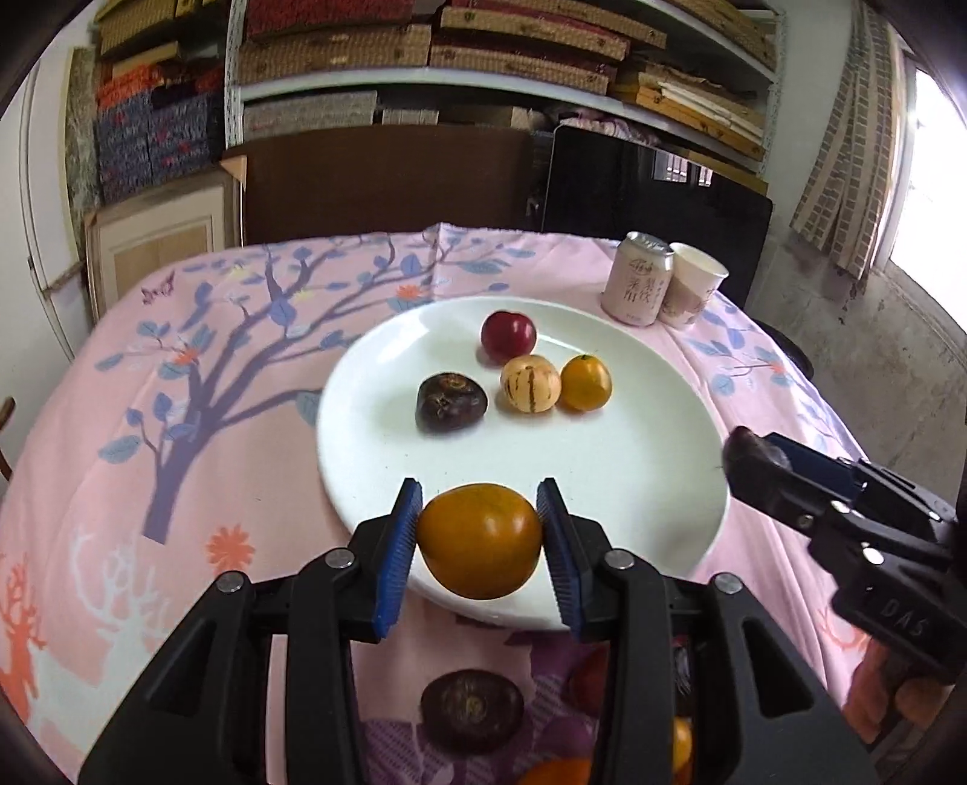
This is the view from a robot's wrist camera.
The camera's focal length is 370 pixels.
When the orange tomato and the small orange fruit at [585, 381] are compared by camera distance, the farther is the small orange fruit.
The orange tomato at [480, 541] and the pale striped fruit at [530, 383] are 14.6 centimeters apart.
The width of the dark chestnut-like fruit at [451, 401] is 4.3 centimeters.
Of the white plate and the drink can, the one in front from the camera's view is the white plate.
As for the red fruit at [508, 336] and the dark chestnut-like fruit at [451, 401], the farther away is the red fruit.
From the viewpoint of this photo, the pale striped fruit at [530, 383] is 22.8 centimeters away.
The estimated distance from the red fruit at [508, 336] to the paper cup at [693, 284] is 23.3 centimeters.
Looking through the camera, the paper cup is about 33.5 centimeters away.
